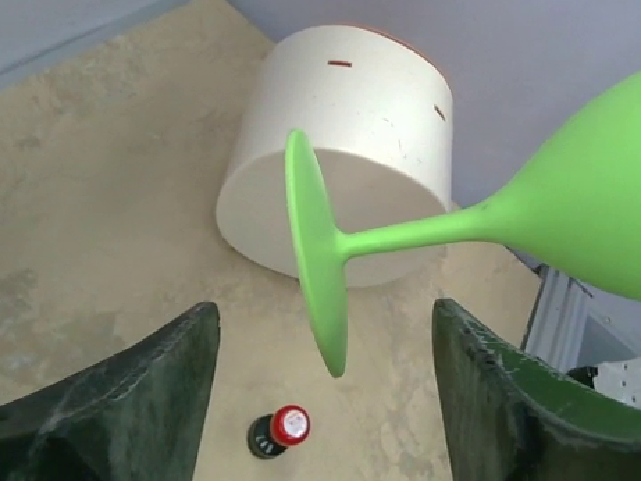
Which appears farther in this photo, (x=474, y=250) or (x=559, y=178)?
(x=474, y=250)

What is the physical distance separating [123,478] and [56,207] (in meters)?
0.553

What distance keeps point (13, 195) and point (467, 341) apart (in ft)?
1.877

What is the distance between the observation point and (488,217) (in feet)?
0.513

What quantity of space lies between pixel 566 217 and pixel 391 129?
346mm

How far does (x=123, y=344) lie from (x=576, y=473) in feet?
1.774

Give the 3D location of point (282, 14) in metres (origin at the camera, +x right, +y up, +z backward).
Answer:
(-0.059, 0.360, -0.852)

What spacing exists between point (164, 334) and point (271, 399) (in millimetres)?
486

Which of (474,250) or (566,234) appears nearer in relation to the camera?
(566,234)

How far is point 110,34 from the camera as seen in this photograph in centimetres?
71.4

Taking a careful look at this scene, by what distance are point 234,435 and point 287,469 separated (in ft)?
0.209

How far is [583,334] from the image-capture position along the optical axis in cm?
84.3

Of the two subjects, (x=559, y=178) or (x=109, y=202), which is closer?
(x=559, y=178)

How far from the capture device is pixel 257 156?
474 millimetres

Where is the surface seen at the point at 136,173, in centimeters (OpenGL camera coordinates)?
(-21.1, 7.8, -63.6)

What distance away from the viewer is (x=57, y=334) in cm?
52.1

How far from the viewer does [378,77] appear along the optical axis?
1.652 feet

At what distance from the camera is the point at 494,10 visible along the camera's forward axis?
68.6 cm

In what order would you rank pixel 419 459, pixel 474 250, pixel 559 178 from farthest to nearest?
pixel 474 250, pixel 419 459, pixel 559 178

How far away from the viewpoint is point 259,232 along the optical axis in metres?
0.572

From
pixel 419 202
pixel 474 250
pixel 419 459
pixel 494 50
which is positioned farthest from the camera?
pixel 474 250

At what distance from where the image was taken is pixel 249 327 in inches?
23.95

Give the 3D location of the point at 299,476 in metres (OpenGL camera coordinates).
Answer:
(-0.020, -0.238, -0.557)
